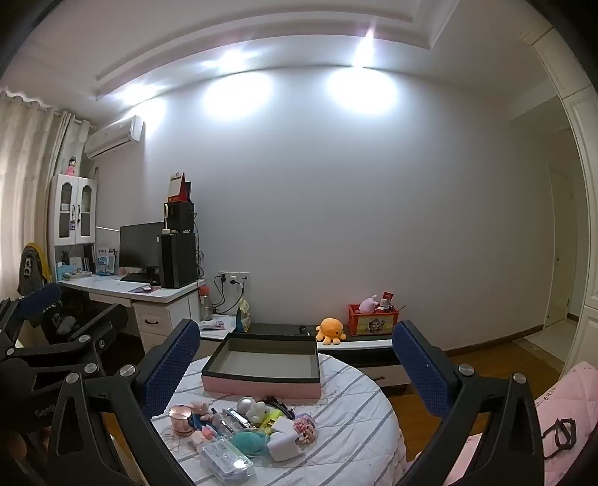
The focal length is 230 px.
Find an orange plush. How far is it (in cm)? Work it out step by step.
Location: (331, 328)
Edges: (317, 331), (342, 331)
Apparent span = 342 - 317 = 25 px
Actual span ~ 15.7 cm
Distance = focal length * actual span / apparent span = 230 * 15.7 / 25 = 144.4 cm
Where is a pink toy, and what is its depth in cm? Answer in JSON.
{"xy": [366, 307], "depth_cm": 149.0}
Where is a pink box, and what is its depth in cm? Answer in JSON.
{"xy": [254, 365], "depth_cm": 60.0}
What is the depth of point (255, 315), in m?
1.721
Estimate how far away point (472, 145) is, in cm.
145.5
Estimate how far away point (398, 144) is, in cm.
152.9
